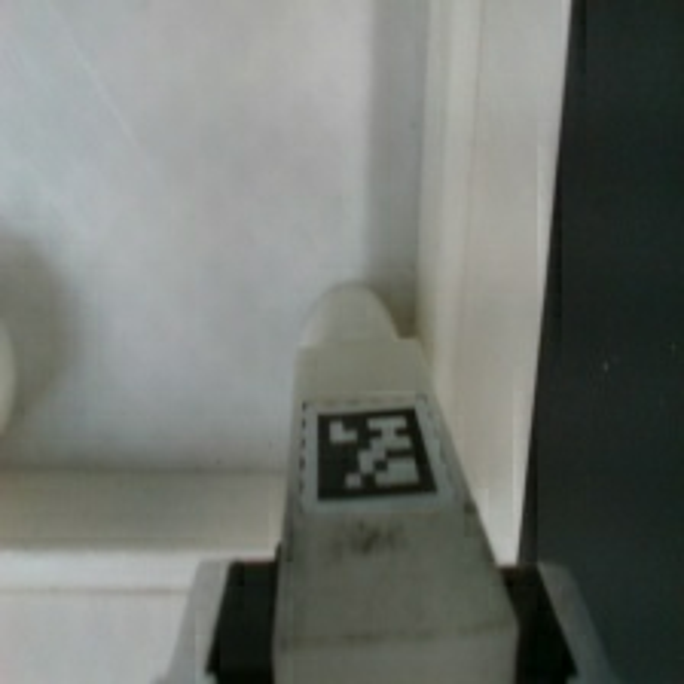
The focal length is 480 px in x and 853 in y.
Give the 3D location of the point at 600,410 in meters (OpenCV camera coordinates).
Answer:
(0.084, 0.014, 0.161)

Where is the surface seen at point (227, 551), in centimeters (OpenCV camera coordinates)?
(-3.2, 3.3, 13.0)

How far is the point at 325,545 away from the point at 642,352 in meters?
0.137

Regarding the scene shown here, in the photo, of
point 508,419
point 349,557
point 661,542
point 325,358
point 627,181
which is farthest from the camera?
point 661,542

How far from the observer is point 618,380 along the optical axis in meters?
0.159

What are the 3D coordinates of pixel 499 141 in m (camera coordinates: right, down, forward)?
(0.036, -0.026, 0.114)

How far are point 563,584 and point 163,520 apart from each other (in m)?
0.105

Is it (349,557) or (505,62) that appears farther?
(505,62)

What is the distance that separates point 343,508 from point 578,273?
0.112 m

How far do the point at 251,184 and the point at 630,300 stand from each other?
0.120 metres

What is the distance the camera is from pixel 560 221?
0.486ft

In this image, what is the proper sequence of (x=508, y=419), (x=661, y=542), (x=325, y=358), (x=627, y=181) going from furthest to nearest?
(x=661, y=542) → (x=627, y=181) → (x=508, y=419) → (x=325, y=358)

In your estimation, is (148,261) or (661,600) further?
(661,600)

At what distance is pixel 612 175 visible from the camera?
0.147 m

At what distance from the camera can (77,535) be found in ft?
0.428

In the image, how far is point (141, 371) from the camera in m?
0.143

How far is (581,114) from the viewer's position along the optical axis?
5.62 inches

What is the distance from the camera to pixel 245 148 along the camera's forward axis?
0.442 ft

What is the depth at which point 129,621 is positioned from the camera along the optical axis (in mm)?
129

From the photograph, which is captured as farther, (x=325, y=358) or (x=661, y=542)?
(x=661, y=542)

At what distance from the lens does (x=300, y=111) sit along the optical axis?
134 millimetres

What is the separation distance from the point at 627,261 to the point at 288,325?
0.350ft

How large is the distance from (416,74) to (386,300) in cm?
3.7
